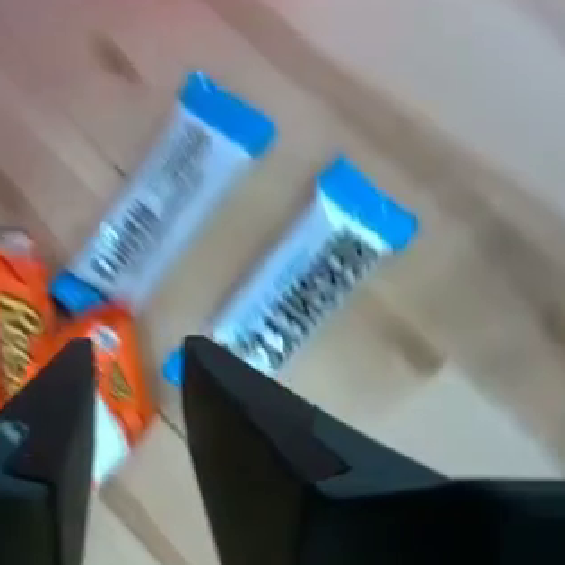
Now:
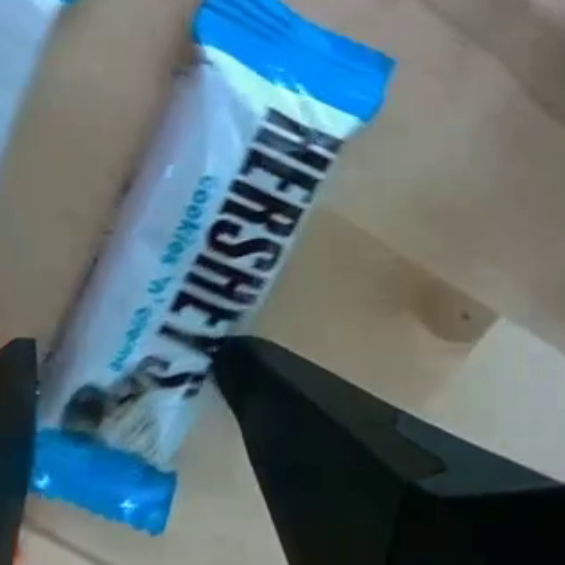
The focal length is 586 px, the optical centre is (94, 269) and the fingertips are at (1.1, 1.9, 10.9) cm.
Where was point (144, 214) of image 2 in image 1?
[271, 262]
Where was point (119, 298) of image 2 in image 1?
[250, 299]
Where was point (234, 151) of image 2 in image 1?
[322, 244]
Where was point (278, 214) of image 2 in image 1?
[339, 281]
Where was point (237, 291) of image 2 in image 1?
[310, 314]
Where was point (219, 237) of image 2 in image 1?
[306, 284]
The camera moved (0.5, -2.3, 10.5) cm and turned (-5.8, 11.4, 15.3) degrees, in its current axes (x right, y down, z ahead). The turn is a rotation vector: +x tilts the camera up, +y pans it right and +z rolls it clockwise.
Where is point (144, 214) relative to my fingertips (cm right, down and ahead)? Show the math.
Match in image 1: (271, 262)
Lens distortion: small, but the parallax is too slight for a reliable depth
Estimated depth ≈ 9.6 cm
Right of the camera = (x − centre x) × depth ÷ focal length = (144 − 94) × 9.6 ÷ 586 = 0.8 cm
Down from the camera = (y − centre y) × depth ÷ focal length = (214 − 269) × 9.6 ÷ 586 = -0.9 cm
Offset = (right, down, depth) − fingertips = (0.8, -0.9, 9.6) − (1.1, 1.9, 10.9) = (-0.3, -2.8, -1.3) cm
If I closed now, would that point be between the fingertips? no
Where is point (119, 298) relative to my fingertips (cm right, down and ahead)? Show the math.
Match in image 1: (250, 299)
Lens distortion: small
Without the rotation = (250, 299) rotated by (5.8, -11.4, -15.3) degrees = (126, 214)
Parallax in y = 214 − 298 = -84 px
Pixels from centre = 214 − 269 = -55 px
Depth = (focal length × move down − pixels from centre × move ahead) ÷ parallax = (586 × (-2.3) − (-55) × 10.5) ÷ (-84) = (-1347.8 − (-577.5)) ÷ (-84) = -770.3 ÷ (-84) = 9.2 cm
Right of the camera = (x − centre x) × depth ÷ focal length = (119 − 94) × 9.2 ÷ 586 = 0.4 cm
Down from the camera = (y − centre y) × depth ÷ focal length = (298 − 269) × 9.2 ÷ 586 = 0.5 cm
Offset = (right, down, depth) − fingertips = (0.4, 0.5, 9.2) − (1.1, 1.9, 10.9) = (-0.7, -1.4, -1.7) cm
If I closed now, would that point be between the fingertips? no
